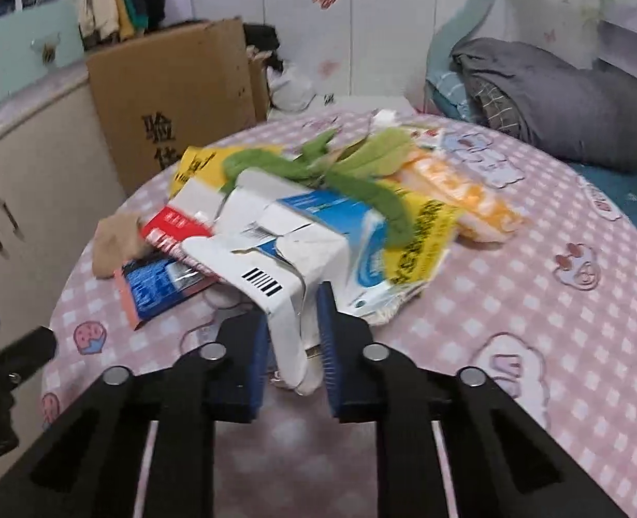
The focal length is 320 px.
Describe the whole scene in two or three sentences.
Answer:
A dark two-fingered gripper reaches toward a pile of litter on a round table with a pink and white checked cover. The pile includes colourful wrappers, crushed packaging and green leafy or peel-like scraps. Behind the table are a brown cardboard box on the left and grey bedding on the right.
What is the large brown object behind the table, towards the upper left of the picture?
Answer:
It is a cardboard box with dark characters printed on its side.
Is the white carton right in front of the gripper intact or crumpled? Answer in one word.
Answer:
Crumpled
How far into the scene is the torn white-and-blue cardboard carton seen at (292, 250), counting from the camera? Give it in centimeters. Digits only.
Answer:
13.7
